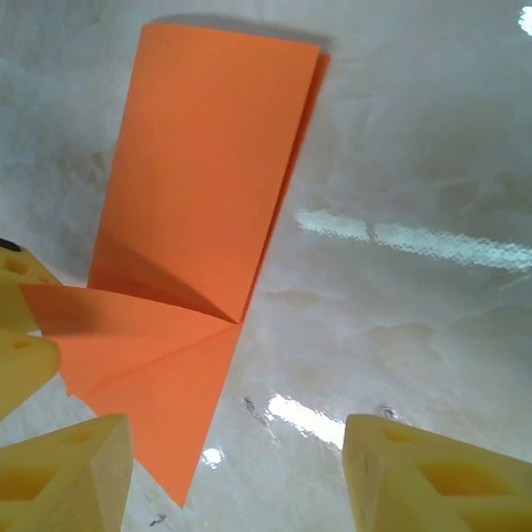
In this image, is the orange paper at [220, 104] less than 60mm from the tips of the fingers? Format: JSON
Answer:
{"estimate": false}
